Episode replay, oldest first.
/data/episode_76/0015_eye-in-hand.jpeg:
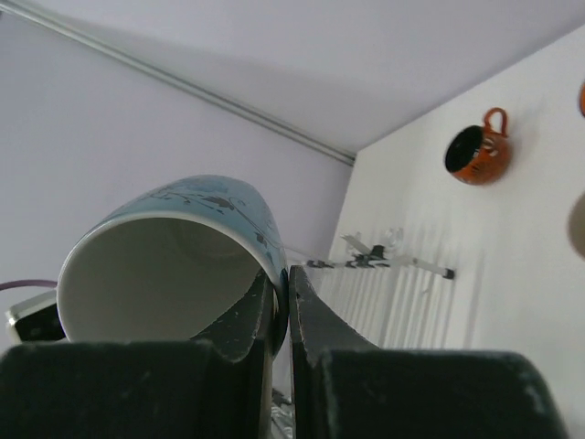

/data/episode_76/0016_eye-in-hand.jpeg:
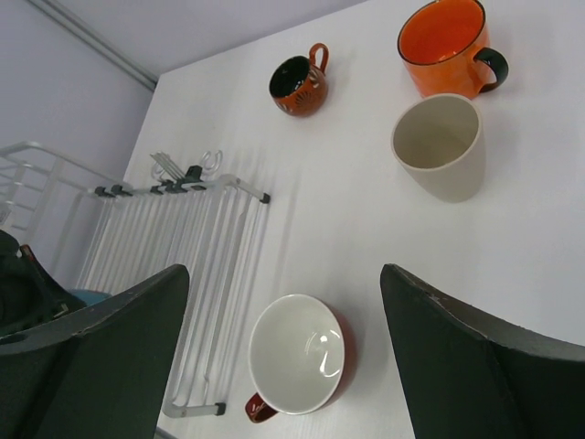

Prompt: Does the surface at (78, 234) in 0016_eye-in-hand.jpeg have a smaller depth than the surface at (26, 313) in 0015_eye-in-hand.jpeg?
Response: No

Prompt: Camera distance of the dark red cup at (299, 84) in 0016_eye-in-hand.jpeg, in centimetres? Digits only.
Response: 54.9

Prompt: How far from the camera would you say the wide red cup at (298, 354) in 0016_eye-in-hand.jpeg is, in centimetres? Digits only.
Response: 40.8

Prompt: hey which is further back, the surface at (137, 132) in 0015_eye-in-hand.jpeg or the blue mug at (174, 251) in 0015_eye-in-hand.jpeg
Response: surface at (137, 132) in 0015_eye-in-hand.jpeg

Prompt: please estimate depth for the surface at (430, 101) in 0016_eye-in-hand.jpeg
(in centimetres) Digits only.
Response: 33.1

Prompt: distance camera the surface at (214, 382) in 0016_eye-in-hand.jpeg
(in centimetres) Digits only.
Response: 48.6

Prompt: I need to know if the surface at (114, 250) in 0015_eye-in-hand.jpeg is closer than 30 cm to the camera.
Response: Yes

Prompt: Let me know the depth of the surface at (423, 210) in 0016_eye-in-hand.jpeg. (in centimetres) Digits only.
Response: 40.6

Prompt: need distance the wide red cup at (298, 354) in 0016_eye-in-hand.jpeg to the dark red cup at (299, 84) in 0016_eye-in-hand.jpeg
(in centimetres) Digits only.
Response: 38.9

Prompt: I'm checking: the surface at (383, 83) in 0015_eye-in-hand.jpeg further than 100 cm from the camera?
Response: No

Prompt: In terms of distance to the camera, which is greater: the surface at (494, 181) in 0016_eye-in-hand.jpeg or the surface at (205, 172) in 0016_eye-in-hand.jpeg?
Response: surface at (205, 172) in 0016_eye-in-hand.jpeg

